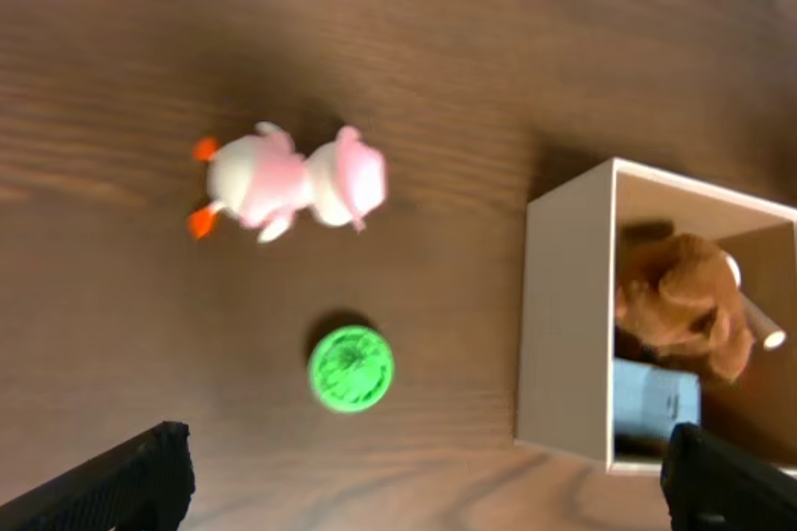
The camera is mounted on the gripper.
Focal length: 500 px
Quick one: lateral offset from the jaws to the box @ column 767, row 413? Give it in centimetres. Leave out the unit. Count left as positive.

-26.0

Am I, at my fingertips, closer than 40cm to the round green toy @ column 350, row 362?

Yes

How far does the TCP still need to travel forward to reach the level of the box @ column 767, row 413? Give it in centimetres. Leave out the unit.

21.3

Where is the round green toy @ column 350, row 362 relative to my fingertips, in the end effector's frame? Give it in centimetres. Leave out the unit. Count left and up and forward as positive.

[4.3, -11.3, 18.2]

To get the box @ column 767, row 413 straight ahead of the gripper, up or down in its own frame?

down

